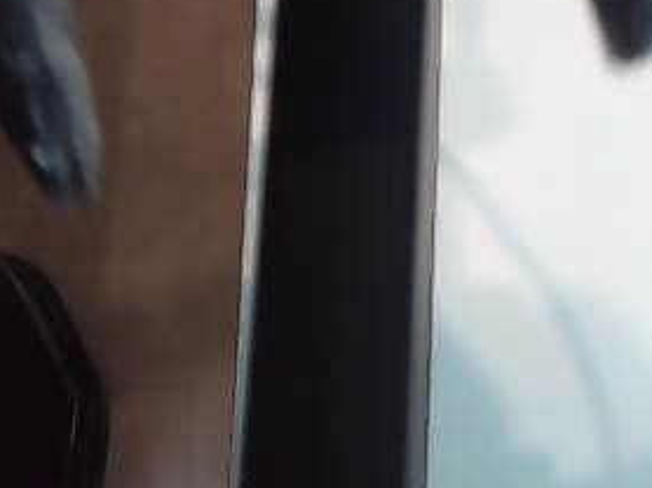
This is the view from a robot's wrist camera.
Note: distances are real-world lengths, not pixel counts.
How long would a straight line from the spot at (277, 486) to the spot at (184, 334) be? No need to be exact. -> I'd say 102 cm.
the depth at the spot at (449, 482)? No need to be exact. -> Its depth is about 30 cm.
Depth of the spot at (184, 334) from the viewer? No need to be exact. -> 108 cm.
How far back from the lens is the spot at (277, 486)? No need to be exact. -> Looks like 7 cm.
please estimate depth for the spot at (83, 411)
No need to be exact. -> Looks like 93 cm.
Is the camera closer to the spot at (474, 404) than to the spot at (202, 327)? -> Yes.
